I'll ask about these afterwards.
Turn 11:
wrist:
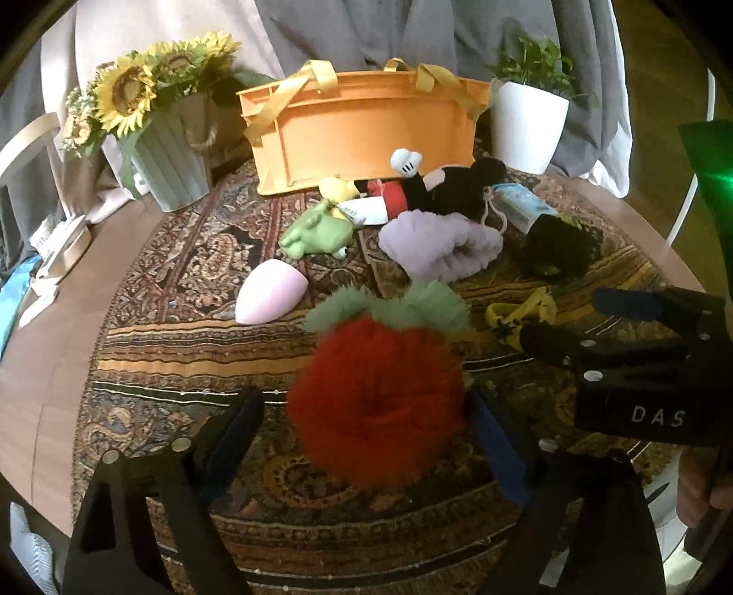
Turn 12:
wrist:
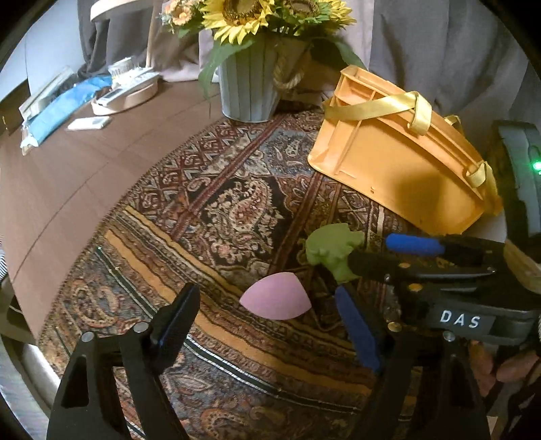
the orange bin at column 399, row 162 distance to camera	21 centimetres.
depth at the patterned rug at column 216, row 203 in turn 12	22 centimetres.
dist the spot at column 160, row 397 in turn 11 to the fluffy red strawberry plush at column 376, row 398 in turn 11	16 centimetres.
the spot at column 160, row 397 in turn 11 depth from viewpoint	15 centimetres.
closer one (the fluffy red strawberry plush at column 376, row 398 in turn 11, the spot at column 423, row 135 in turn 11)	The fluffy red strawberry plush at column 376, row 398 in turn 11.
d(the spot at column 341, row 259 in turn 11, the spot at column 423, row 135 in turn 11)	20 centimetres.
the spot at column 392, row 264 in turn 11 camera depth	22 centimetres.
